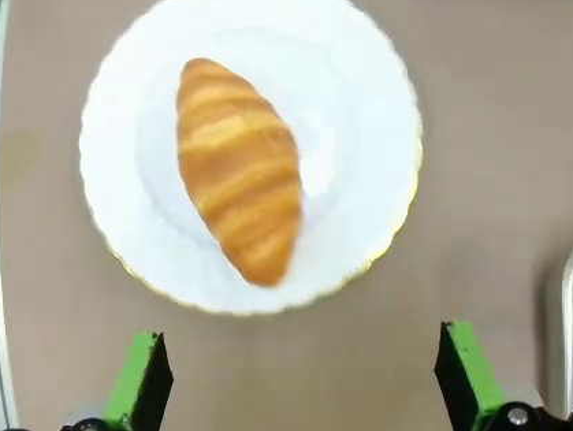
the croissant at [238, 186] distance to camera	269 millimeters
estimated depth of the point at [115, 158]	318 millimeters
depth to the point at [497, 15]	305 millimeters
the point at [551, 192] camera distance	290 millimeters
